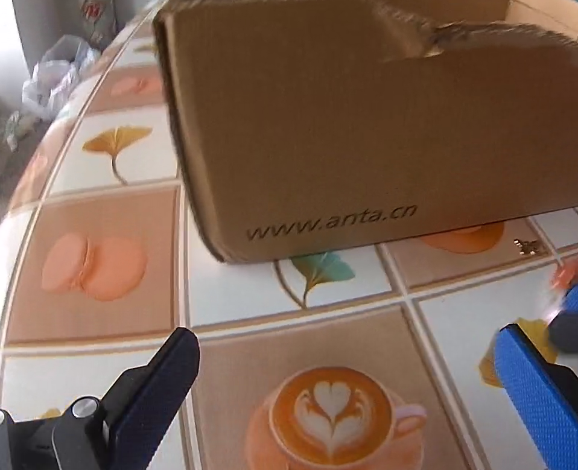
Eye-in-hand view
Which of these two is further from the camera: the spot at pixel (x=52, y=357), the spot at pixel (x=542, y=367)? spot at pixel (x=52, y=357)
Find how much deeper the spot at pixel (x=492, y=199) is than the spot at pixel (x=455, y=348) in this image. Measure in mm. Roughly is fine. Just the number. 28
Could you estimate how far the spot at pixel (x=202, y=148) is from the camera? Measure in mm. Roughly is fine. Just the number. 125
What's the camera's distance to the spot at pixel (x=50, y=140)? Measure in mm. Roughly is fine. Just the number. 259
